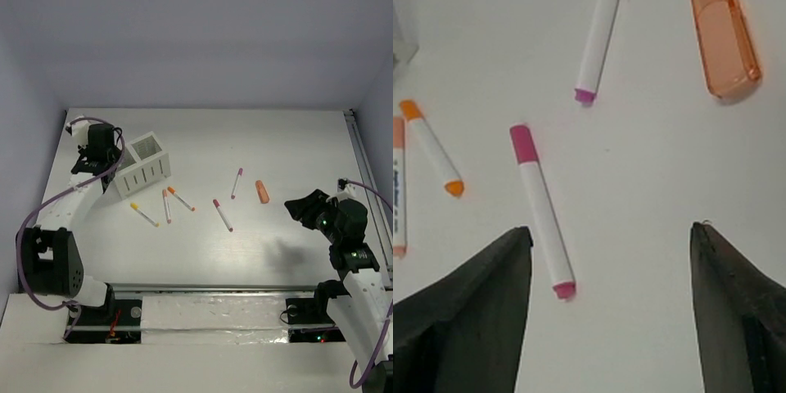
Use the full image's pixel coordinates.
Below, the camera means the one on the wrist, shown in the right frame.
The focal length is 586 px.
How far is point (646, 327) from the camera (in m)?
0.303
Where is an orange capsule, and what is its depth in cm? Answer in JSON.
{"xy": [722, 22], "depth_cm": 28.9}
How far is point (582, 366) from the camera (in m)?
0.327
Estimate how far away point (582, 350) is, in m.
0.329
